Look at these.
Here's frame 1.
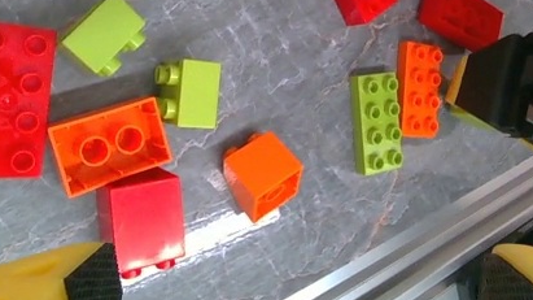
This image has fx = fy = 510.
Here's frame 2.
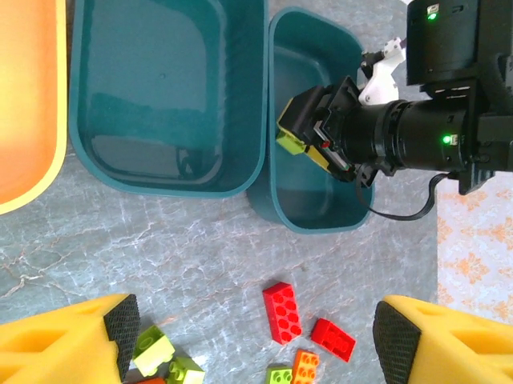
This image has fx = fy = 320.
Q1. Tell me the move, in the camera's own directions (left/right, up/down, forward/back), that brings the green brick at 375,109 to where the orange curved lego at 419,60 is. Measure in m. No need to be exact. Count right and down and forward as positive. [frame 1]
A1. +0.03, -0.03, +0.02

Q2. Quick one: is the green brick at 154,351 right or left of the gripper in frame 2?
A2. left

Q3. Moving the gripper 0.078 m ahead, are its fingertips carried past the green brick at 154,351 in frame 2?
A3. No

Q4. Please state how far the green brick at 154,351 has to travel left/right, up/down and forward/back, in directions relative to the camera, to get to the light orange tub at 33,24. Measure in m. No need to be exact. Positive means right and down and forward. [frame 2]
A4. -0.09, -0.27, -0.02

